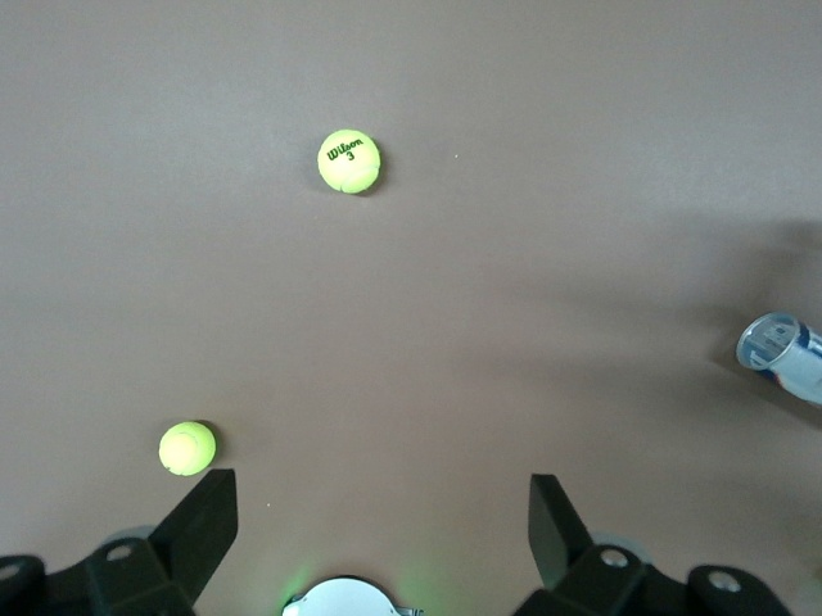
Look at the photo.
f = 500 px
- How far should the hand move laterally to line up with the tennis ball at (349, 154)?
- 6.0 cm left, roughly.
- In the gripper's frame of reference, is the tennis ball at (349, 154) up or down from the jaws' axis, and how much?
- It's 20.0 cm up.
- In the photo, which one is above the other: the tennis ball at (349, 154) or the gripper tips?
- The tennis ball at (349, 154) appears above the gripper tips in the photo.
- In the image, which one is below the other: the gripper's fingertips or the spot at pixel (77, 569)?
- In the image, the spot at pixel (77, 569) is below the gripper's fingertips.
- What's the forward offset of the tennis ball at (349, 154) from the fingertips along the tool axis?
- Around 38.9 cm forward.
